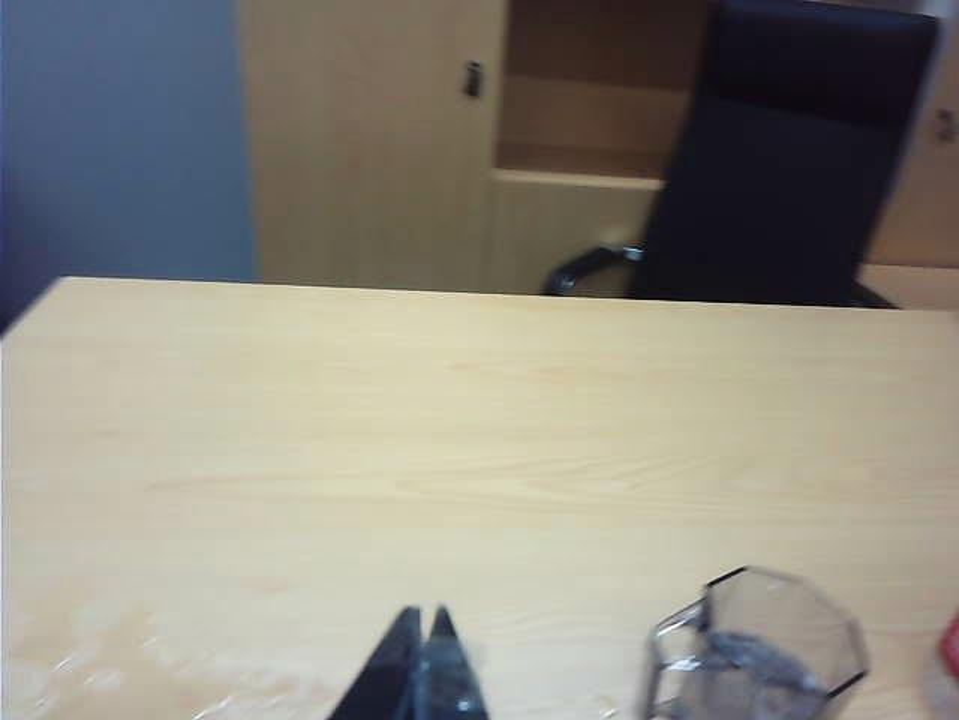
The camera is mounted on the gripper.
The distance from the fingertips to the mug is 32 cm.
